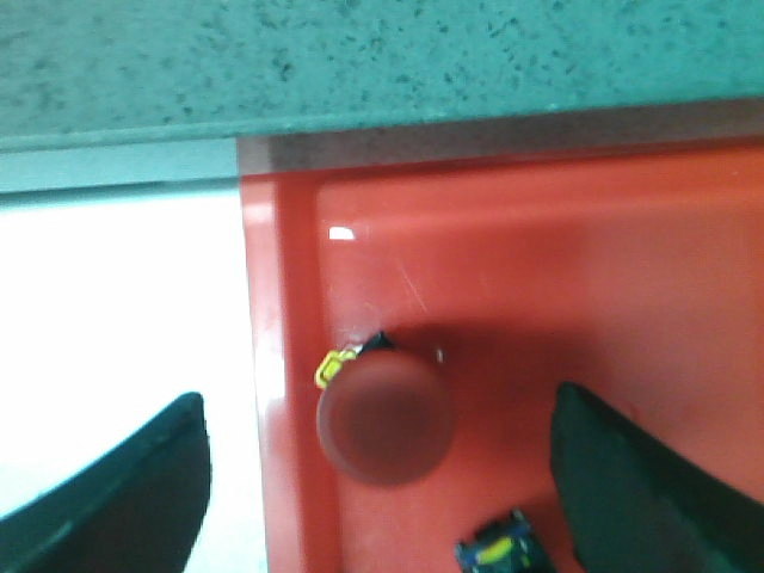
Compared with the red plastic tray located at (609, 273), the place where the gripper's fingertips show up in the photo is lower.
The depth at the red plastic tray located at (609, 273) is 0.24m.
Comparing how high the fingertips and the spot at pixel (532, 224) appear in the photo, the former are lower.
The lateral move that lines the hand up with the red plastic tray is 0.09m right.
